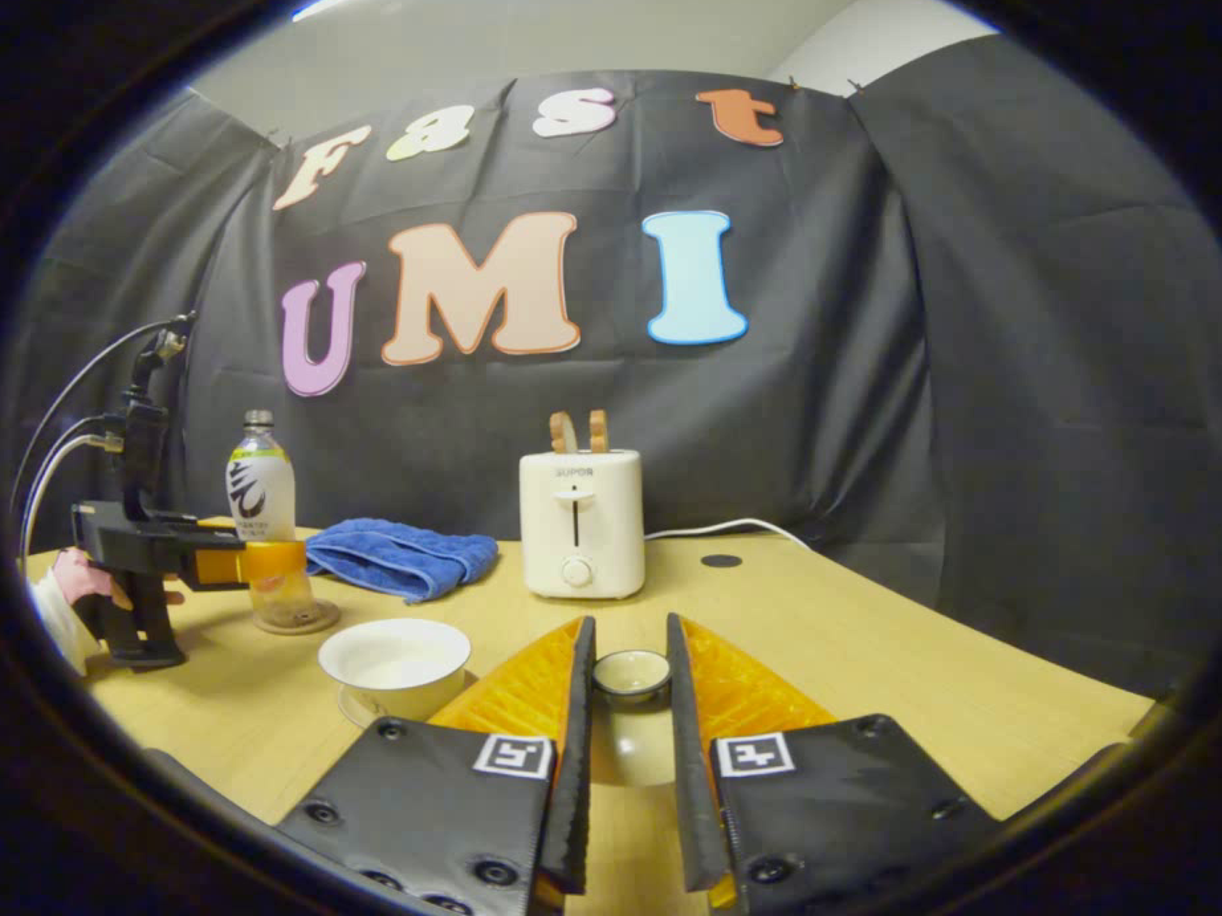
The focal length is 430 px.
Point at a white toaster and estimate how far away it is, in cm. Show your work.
Location: (578, 487)
Opposite edges: (520, 508), (642, 508)
Apparent size = 642 - 520 = 122 px
Actual size ≈ 13.1 cm
Depth = focal length × actual size / apparent size = 430 × 13.1 / 122 = 46.2 cm
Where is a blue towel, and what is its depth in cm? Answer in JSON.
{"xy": [385, 556], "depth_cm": 43.2}
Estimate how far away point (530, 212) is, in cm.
75.2
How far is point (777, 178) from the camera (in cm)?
74.9
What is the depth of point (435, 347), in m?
0.717
